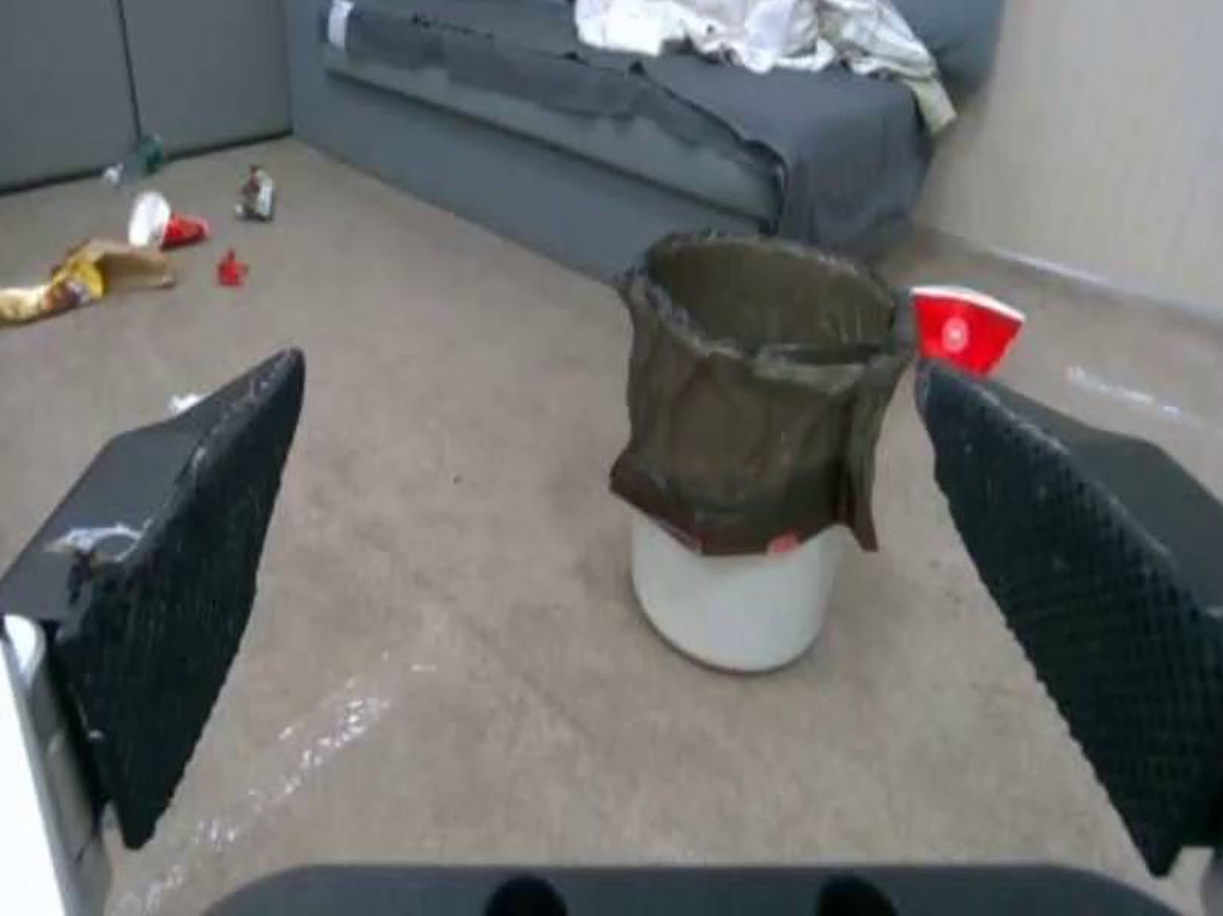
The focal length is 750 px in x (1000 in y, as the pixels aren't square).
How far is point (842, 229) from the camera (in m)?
1.214
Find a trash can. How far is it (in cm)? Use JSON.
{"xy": [777, 501], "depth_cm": 58.5}
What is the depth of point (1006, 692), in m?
0.665
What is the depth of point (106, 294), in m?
1.221
